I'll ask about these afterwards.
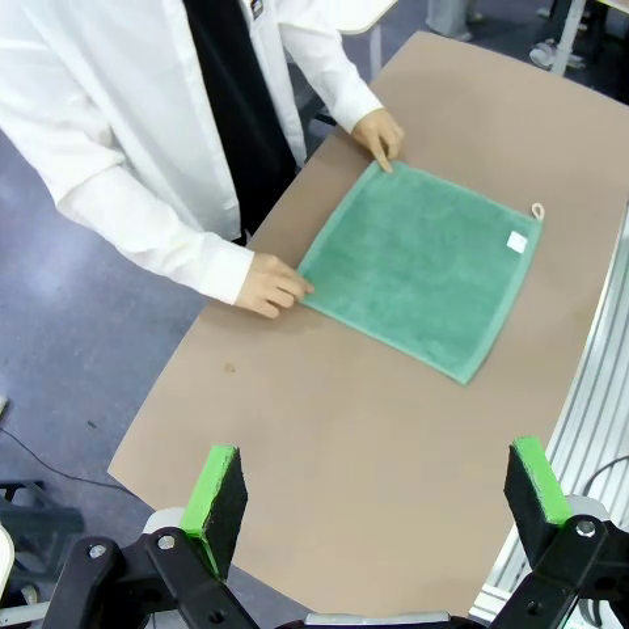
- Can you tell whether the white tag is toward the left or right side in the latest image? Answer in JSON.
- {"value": "right"}
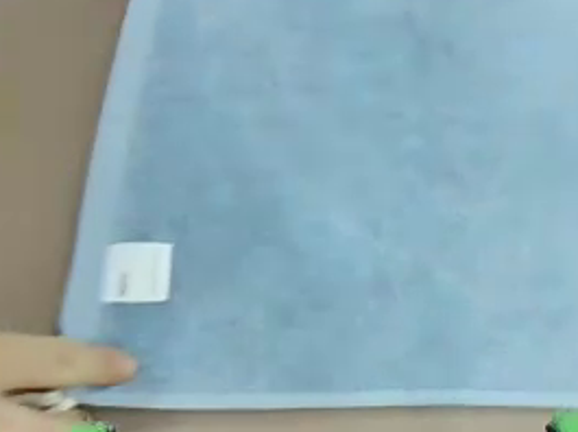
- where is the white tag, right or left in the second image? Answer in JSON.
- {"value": "left"}
